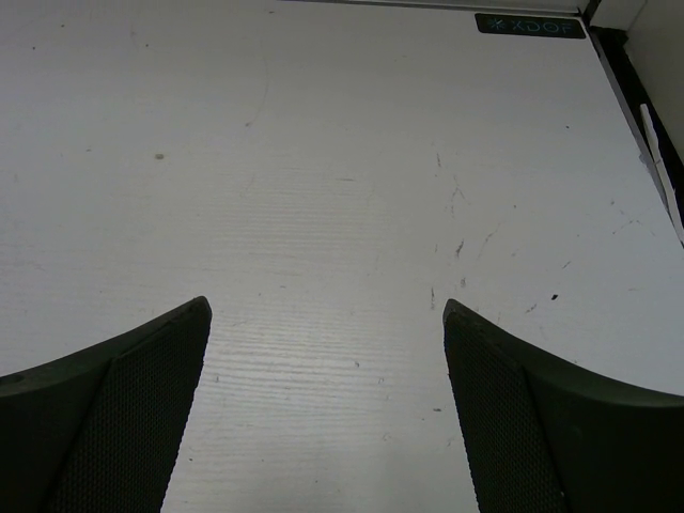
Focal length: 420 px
### What is the true 3D distance from the point at (x=294, y=203) to the point at (x=439, y=143)?
A: 131 mm
B: 251 mm
C: 927 mm
D: 483 mm
A

### Looking at this photo, would you say the point at (x=413, y=386) is nearer to the camera than the point at (x=294, y=203)?
A: Yes
B: No
A

### Depth ordering question: the point at (x=595, y=259) in front of the point at (x=439, y=143) relative to the camera?
A: Yes
B: No
A

